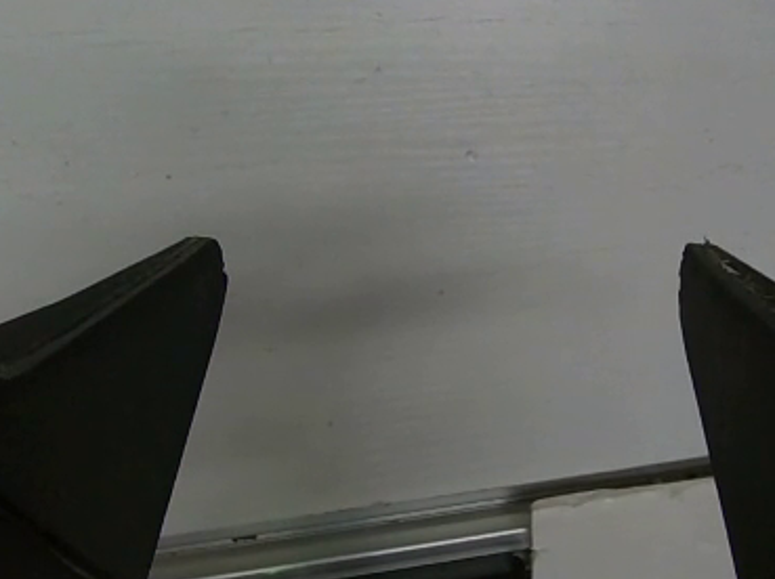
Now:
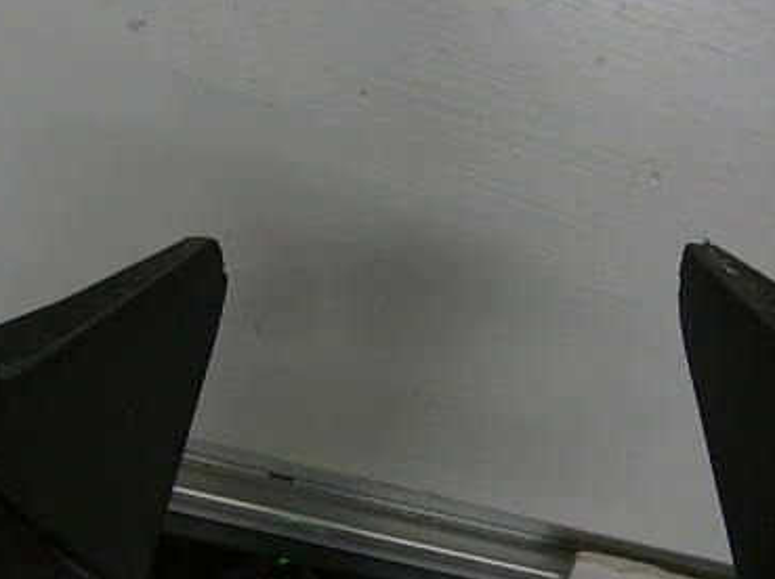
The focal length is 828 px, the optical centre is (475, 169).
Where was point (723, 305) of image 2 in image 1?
on the gripper
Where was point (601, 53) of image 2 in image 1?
[384, 69]
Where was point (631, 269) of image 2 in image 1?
[485, 247]
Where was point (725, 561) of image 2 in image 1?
[666, 460]
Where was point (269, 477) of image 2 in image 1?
[236, 543]
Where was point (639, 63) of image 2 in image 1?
[422, 67]
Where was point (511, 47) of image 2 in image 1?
[300, 93]
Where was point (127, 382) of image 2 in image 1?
on the gripper
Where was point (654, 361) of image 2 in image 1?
[537, 318]
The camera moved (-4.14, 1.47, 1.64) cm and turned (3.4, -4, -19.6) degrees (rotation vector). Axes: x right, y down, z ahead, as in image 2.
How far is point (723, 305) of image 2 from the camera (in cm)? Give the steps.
Same point in image 1: it moves with the camera, so can't triangulate
Estimated depth ≈ 12.3 cm
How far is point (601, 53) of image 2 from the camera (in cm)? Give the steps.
Same point in image 1: (384, 69)
Lens distortion: small
With the camera's turn undone = (384, 69) rotated by (-3.4, 4, 19.6) degrees = (472, 103)
Parallax in x = 472 − 601 = -129 px
Pixels from centre = 472 − 475 = -3 px
Depth = (focal length × move right − pixels from centre × move ahead) ÷ parallax = (828 × (-4.14) − (-3) × 1.64) ÷ (-129) = (-3427.92 − (-4.92)) ÷ (-129) = -3423 ÷ (-129) = 26.5 cm
